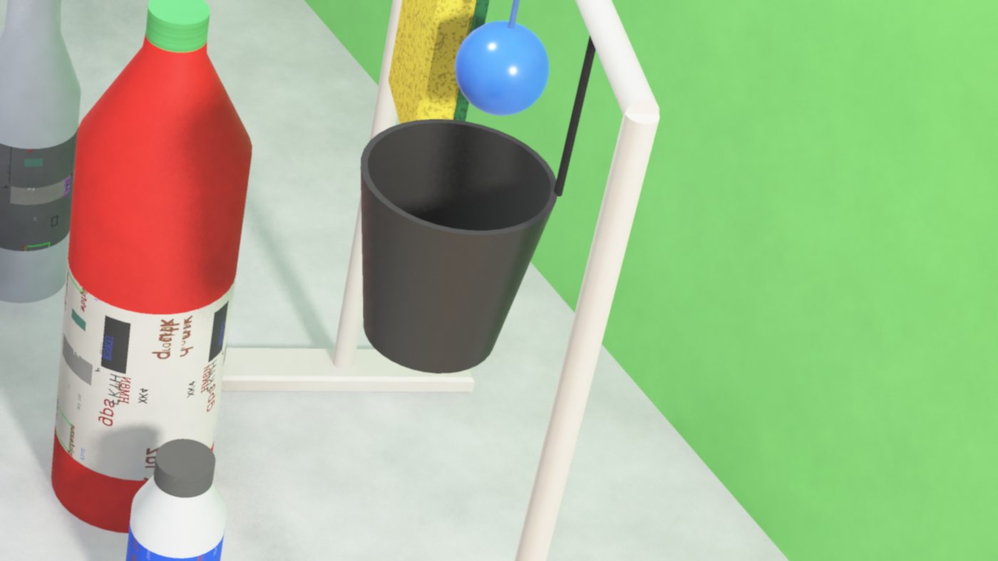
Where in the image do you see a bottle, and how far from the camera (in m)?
[148, 268], 1.156 m

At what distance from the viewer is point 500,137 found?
981 millimetres

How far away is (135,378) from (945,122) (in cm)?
43.6

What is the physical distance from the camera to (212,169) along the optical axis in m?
1.136

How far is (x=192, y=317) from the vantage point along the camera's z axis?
118.5 centimetres

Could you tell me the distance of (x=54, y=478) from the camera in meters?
1.277

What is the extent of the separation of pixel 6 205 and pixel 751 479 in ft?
1.542

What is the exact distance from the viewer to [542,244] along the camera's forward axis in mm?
1515

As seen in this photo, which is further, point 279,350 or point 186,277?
point 279,350

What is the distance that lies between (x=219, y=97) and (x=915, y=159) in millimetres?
356

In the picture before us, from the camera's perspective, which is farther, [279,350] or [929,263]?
[279,350]

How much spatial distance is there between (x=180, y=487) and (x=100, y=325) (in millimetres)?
100

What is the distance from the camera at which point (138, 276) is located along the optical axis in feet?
3.803

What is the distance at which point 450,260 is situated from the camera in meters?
0.929

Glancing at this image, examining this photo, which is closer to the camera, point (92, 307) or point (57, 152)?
point (92, 307)

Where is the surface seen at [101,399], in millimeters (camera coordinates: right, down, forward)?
(-209, 63, 1211)

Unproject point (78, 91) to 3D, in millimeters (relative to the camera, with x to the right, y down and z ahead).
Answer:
(-247, -111, 1347)

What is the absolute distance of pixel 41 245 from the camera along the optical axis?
1385 mm
